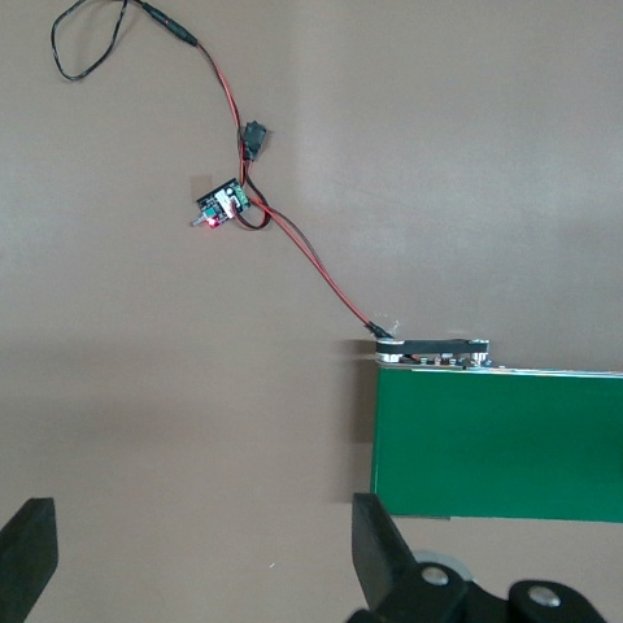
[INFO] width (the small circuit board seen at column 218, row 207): 0.036 m.
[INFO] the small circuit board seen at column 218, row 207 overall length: 0.062 m.
